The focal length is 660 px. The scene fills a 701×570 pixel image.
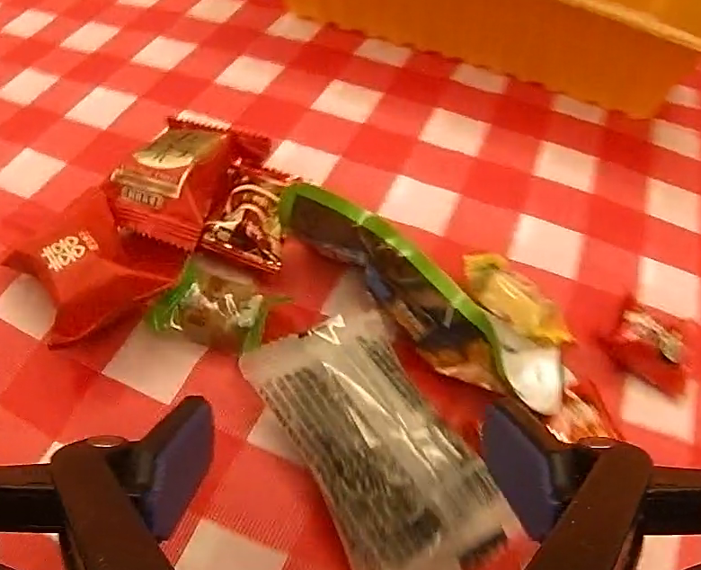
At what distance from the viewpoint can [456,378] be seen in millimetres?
211

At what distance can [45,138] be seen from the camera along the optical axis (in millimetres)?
295

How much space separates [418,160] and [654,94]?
13.2cm

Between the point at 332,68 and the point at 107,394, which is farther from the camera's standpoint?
the point at 332,68

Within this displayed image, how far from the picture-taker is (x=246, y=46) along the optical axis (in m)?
0.353

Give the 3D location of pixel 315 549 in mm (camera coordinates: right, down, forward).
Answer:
(-10, 75, 180)

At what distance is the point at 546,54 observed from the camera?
0.319m

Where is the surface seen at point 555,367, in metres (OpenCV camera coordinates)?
(0.062, 0.025, 0.196)

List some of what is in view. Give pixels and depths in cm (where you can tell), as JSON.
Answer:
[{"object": "orange bin", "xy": [493, 6], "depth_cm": 30.7}, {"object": "clear packet", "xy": [385, 474]}]

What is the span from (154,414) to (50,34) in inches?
10.84

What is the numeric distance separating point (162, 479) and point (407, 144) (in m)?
0.236

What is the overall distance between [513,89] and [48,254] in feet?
0.809

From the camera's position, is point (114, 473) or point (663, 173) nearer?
point (114, 473)

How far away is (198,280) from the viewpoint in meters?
0.225

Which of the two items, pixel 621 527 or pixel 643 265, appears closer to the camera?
pixel 621 527

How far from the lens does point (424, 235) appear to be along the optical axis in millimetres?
266

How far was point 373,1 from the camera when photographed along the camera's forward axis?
0.338 m

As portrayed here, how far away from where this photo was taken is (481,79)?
343mm
